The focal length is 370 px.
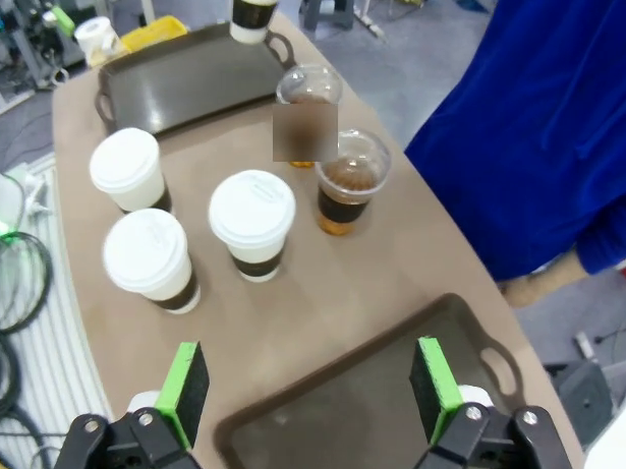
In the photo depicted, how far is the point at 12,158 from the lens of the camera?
154.9 centimetres

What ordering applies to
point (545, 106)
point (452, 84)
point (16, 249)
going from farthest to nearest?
point (452, 84) → point (16, 249) → point (545, 106)

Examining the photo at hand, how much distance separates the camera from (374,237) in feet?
1.833

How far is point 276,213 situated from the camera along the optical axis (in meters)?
0.370

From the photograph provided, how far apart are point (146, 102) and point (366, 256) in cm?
51.3

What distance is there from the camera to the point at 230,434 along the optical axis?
16.03 inches

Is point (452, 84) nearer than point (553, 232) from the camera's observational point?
No

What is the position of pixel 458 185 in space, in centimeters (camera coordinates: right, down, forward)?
(26.2, -8.9, 62.9)

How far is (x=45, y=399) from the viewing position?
511mm

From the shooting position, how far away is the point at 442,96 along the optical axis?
2029mm

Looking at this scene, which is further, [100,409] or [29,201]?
[29,201]

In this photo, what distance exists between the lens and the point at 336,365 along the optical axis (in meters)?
0.450

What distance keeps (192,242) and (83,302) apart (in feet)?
0.636

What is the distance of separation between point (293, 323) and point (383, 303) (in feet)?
0.426

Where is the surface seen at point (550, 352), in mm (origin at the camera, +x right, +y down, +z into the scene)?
(1094, 536, 1396)

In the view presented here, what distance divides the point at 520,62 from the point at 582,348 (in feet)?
5.243

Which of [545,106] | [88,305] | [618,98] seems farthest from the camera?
[88,305]

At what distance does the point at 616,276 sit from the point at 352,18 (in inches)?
92.00

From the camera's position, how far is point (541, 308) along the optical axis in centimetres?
148.9

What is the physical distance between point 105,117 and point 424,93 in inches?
74.14

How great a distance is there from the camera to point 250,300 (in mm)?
497

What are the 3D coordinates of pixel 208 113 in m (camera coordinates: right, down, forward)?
(-0.186, -0.216, 0.616)

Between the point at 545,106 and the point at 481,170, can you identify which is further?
the point at 481,170
